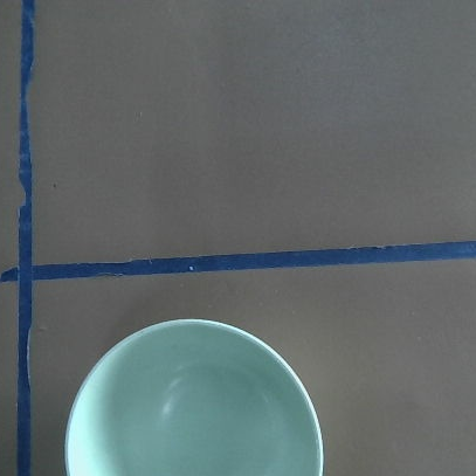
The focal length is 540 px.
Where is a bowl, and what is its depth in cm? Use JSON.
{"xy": [195, 455], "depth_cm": 33.2}
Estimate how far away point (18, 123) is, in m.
0.37
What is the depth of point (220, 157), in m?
0.35
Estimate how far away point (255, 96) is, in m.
0.35
